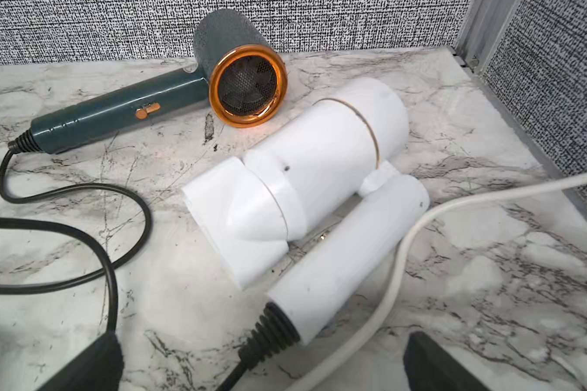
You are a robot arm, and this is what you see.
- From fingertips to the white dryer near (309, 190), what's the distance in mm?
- 90 millimeters
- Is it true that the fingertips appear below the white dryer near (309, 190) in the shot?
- yes
